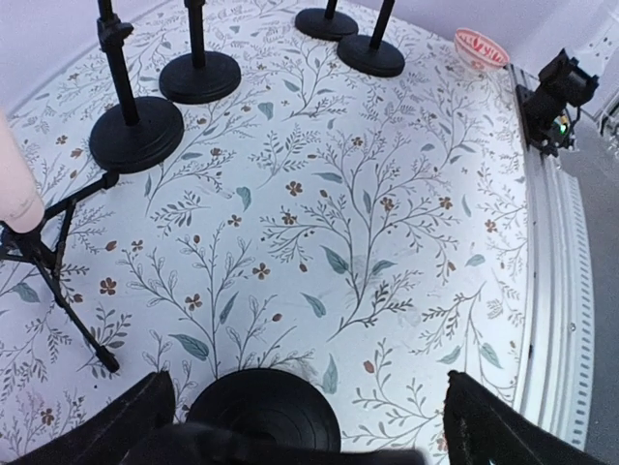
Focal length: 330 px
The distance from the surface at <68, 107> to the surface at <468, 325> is 54.2 centimeters.
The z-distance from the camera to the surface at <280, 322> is 25.6 centimeters.
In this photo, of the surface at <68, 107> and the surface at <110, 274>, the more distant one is the surface at <68, 107>.
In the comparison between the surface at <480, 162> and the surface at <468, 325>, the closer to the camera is the surface at <468, 325>.
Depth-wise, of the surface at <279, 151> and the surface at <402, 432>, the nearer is the surface at <402, 432>.
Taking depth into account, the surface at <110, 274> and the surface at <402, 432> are 27.8 centimeters apart.
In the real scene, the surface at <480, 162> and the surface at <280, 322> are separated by 33.0 centimeters, point to point.
